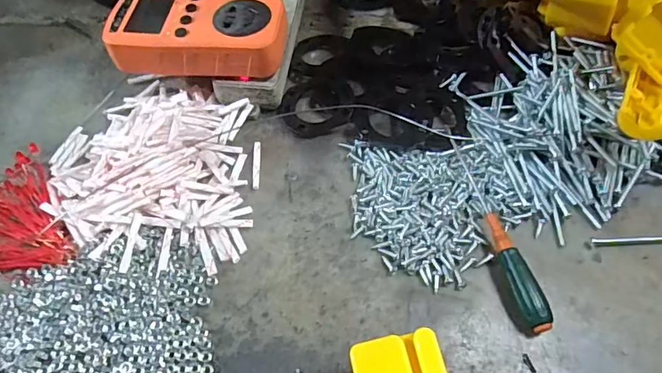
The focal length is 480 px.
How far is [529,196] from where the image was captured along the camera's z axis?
0.333 meters

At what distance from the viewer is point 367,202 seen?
0.330 metres

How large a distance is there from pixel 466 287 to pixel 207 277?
16.3 cm

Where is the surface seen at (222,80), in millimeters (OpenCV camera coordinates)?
(-82, -80, 355)

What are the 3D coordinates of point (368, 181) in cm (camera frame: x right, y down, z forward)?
(2.7, -0.4, 34.0)

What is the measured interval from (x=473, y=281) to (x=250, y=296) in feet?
0.462

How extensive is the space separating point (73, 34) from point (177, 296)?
0.271 metres

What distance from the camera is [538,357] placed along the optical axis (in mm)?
284

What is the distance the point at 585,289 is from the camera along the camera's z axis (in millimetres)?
308

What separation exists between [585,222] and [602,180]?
3.5 cm

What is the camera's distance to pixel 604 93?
1.191 feet

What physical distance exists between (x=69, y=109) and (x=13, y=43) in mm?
101

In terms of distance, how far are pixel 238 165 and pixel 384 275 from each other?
0.427 ft

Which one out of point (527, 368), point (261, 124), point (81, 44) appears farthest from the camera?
point (81, 44)

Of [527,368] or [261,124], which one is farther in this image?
[261,124]

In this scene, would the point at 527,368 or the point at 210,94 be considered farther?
the point at 210,94

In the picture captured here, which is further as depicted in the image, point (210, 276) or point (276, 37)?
point (276, 37)

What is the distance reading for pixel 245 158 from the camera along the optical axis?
348 mm

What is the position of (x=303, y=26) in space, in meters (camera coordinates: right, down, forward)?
(-0.025, -0.146, 0.430)

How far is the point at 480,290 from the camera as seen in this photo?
30.4cm

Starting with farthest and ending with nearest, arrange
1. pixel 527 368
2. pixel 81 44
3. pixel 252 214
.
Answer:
pixel 81 44 > pixel 252 214 > pixel 527 368

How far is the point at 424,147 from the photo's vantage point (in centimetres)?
35.4

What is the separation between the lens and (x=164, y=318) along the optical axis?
284mm
